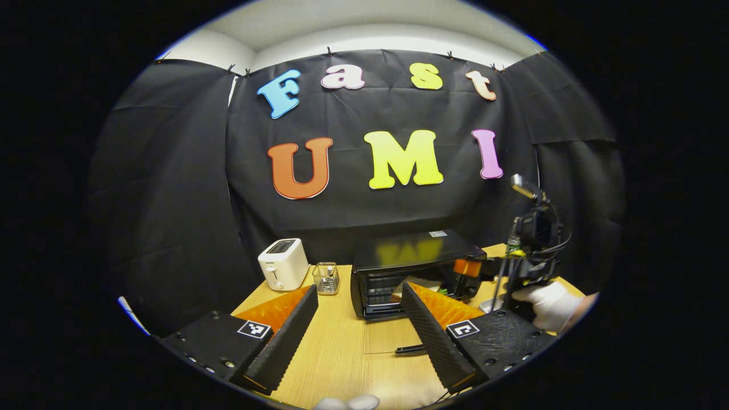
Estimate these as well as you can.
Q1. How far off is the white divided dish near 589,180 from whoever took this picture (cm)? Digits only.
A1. Not in this picture

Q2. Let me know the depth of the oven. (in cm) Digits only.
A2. 34.7

